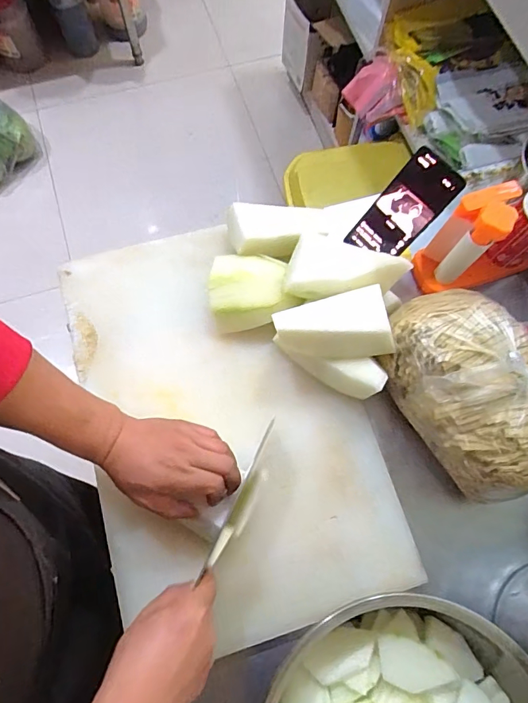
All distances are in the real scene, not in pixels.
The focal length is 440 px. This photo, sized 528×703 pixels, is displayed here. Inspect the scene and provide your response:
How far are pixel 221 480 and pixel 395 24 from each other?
1126 mm

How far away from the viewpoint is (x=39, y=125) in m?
1.69

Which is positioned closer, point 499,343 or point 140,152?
point 499,343

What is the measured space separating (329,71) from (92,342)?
4.287ft

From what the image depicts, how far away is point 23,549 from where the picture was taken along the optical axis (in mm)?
406

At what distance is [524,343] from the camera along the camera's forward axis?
50.4 centimetres

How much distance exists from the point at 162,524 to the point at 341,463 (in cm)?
22.7

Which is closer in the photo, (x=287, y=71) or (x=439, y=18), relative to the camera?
(x=439, y=18)

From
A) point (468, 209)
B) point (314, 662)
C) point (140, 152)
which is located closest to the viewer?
point (314, 662)

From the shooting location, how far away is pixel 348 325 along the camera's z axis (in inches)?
20.08

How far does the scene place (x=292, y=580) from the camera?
51.8 cm

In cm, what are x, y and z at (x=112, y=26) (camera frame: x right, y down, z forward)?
(-58.1, -125.1, 168.4)

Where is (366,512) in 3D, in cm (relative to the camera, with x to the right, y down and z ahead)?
(12.4, 19.5, 53.1)

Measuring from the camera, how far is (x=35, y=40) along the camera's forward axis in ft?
5.27

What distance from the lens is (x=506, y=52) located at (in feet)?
3.16

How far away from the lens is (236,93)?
66.18 inches

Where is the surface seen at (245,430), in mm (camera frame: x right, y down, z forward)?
(-24, 102, 563)

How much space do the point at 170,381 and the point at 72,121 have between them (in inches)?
62.88

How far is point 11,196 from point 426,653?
1.75 metres

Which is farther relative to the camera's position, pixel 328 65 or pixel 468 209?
pixel 328 65

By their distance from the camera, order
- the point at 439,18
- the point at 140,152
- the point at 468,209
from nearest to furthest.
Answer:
the point at 468,209 < the point at 439,18 < the point at 140,152

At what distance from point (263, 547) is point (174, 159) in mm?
1707

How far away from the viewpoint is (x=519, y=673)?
18.06 inches
